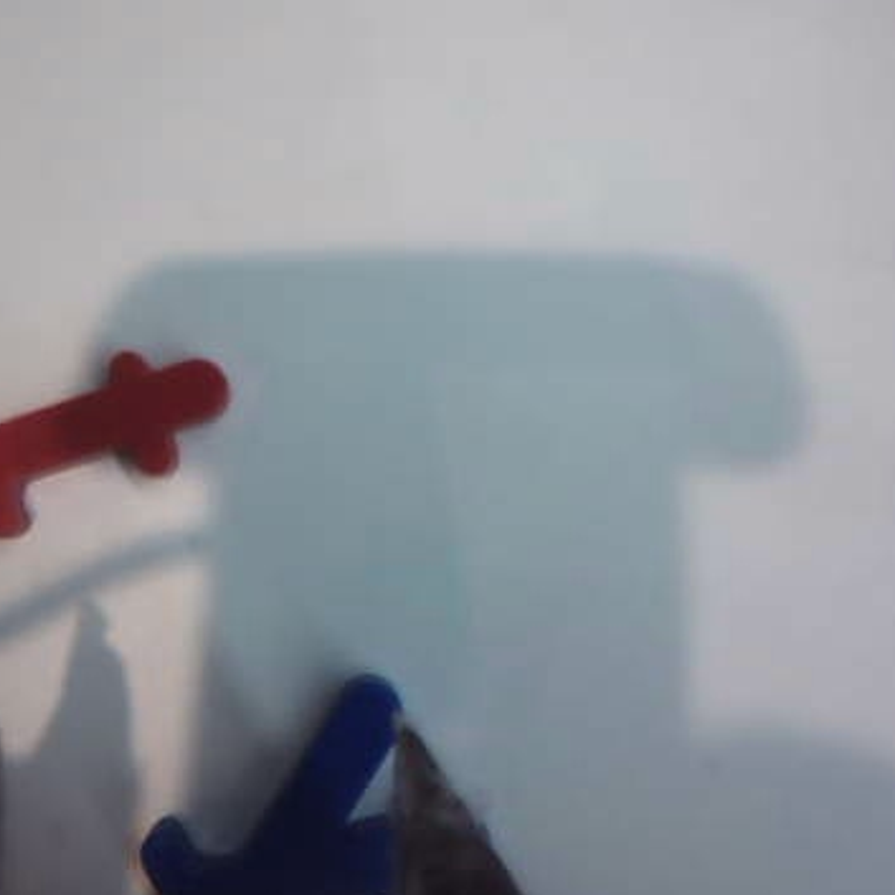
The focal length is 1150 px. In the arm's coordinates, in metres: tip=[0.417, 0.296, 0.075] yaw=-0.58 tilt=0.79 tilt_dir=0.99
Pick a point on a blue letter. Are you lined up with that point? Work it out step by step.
Blue letter: at (277, 822)
Where the gripper would land if lowered straight down: (221, 703)
Offset right in the picture ≈ 0.007 m
Offset up in the picture ≈ -0.012 m
Picture right, in the arm's axes = (cos(yaw), sin(yaw)) = (cos(-0.58), sin(-0.58)) = (0.836, -0.548)
Picture up, in the arm's axes = (-sin(yaw), cos(yaw)) = (0.548, 0.836)
Move = offset right · picture right + offset up · picture up = 0.007 · (0.836, -0.548) + (-0.012) · (0.548, 0.836) = (-0.001, -0.014) m
Goal = tip + move = (0.417, 0.296) + (-0.001, -0.014) = (0.416, 0.282) m
Length of the move = √((-0.001)² + (-0.014)²) = 0.014 m
Lined up (within 0.02 m)? 0.014 < 0.02, so yes
